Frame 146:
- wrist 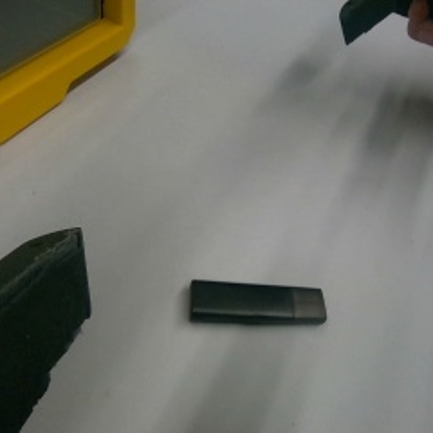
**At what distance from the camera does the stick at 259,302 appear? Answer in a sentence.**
The stick at 259,302 appears at a camera distance of 168 millimeters.

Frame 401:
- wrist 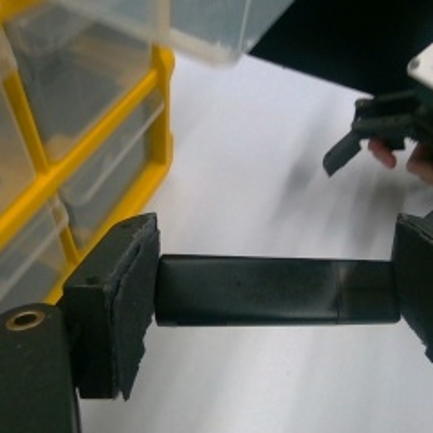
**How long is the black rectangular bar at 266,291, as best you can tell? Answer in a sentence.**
In real life, the black rectangular bar at 266,291 is about 52 millimeters long.

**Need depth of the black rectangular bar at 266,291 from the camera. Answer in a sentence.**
From the viewpoint of this photo, the black rectangular bar at 266,291 is 83 millimeters away.

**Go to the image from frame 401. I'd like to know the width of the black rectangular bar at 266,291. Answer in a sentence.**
From the image, the width of the black rectangular bar at 266,291 is estimated at 14 millimeters.

